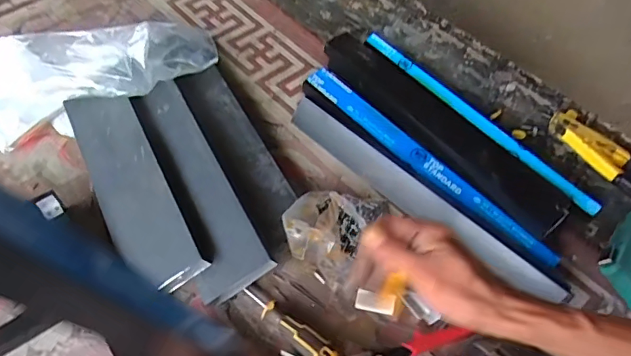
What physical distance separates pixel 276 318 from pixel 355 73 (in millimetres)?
408

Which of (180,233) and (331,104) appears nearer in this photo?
(180,233)

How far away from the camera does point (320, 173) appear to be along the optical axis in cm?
74.8

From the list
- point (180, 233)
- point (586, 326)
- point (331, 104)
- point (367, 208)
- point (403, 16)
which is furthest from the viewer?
point (403, 16)

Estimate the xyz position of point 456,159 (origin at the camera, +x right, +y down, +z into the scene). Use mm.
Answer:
(208, -26, 708)

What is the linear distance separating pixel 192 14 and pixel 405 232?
2.444 ft

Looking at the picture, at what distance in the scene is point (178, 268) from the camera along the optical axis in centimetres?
59.7

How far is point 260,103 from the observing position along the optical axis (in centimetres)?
81.4

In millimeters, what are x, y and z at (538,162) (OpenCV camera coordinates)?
(328, -23, 709)

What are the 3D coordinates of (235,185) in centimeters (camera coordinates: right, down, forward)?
(-11.0, 1.0, 66.2)

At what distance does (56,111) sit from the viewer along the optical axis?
76.0 cm

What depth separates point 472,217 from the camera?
2.172 ft

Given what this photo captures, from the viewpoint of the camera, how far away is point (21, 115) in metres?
0.748

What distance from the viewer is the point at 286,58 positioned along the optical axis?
0.877 m

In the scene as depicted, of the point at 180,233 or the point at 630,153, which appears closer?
the point at 180,233

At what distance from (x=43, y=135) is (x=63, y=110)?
0.049 m

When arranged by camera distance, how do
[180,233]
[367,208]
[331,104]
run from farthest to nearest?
[331,104] → [367,208] → [180,233]

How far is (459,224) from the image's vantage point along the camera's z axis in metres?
0.642

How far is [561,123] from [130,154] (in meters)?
0.660

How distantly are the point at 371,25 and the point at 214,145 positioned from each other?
16.99 inches

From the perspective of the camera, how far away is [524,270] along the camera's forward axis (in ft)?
2.011

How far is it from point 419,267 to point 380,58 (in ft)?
1.763

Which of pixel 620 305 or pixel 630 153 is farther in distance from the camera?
pixel 630 153
